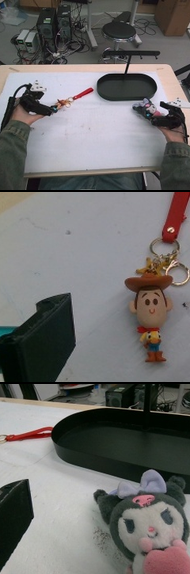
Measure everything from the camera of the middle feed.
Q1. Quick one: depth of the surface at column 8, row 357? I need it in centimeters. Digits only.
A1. 6.8

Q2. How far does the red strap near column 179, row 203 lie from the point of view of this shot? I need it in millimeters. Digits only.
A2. 236

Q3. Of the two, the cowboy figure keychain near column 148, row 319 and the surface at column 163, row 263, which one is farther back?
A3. surface at column 163, row 263

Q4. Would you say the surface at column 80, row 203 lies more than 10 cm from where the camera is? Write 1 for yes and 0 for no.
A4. 1

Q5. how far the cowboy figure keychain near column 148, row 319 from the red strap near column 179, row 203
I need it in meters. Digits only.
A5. 0.142

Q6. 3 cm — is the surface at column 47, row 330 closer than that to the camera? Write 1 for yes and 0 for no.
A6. 0

